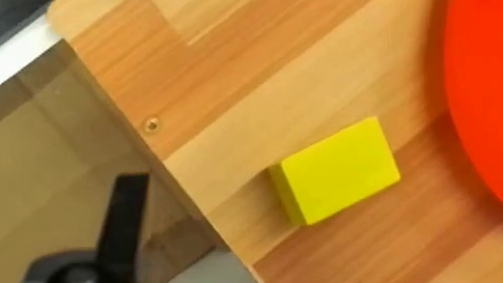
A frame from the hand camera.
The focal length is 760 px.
teleop here, will the yellow block at pixel 341,169 fit between the pads at 4 cm open? (yes/no) yes
What would the yellow block at pixel 341,169 measure tip to tip? Answer in centimeters. Around 4.6 cm, longest side.
Range to the yellow block at pixel 341,169? Answer in centimeters. 29.0 cm from the camera.
